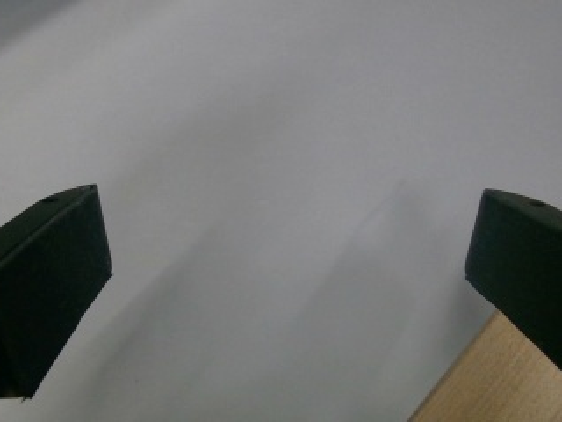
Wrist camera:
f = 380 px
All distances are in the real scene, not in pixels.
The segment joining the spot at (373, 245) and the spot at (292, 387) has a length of 4.9cm.
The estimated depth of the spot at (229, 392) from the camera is 10.5cm.
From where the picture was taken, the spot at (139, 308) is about 11.4cm away.
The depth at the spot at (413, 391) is 10.5cm.
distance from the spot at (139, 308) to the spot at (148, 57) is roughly 10.4cm
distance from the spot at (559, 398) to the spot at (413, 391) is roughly 4.8cm
